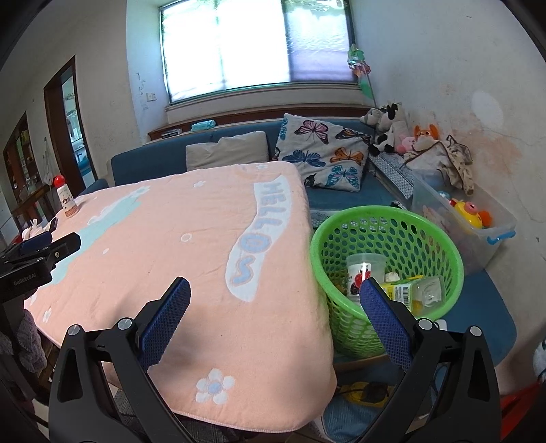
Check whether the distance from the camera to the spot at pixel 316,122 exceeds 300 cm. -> Nope.
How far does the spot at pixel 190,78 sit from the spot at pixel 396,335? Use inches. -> That's roughly 98.3 in.
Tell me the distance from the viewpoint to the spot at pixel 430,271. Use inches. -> It's 12.7 in away.
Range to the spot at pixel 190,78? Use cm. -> Estimated at 176.0 cm.
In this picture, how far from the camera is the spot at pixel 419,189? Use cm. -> 67.6 cm.
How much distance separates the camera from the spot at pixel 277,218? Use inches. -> 16.8 in or so.
